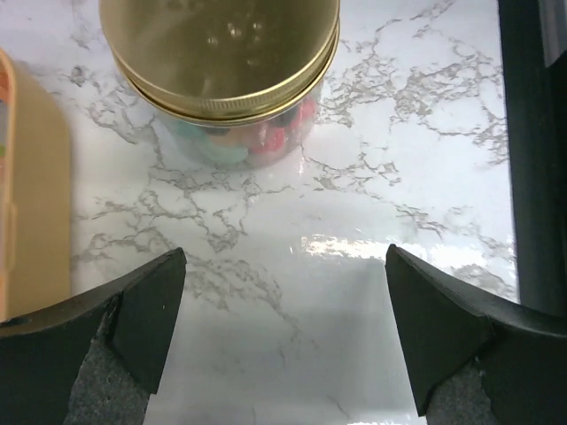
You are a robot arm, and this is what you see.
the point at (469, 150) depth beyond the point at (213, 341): 2.4 cm
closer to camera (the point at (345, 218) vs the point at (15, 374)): The point at (15, 374)
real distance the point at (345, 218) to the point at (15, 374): 13.3 cm
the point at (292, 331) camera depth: 15.3 cm
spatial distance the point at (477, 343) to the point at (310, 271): 8.8 cm
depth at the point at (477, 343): 7.8 cm
